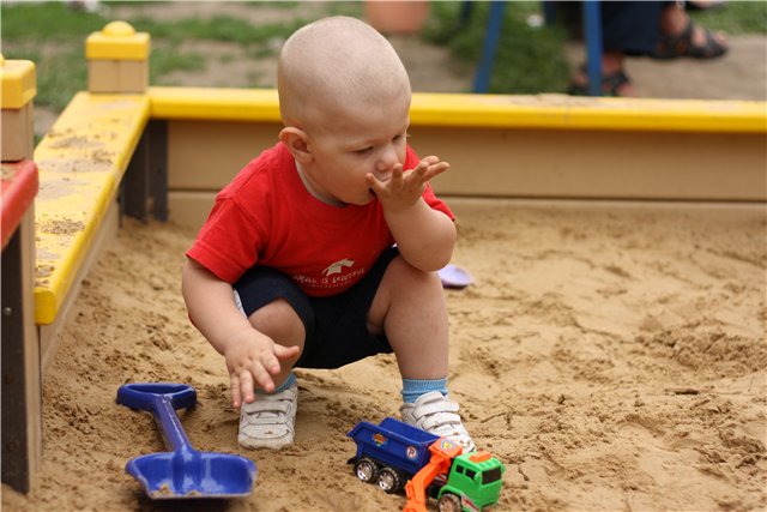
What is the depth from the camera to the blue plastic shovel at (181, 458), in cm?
324.2
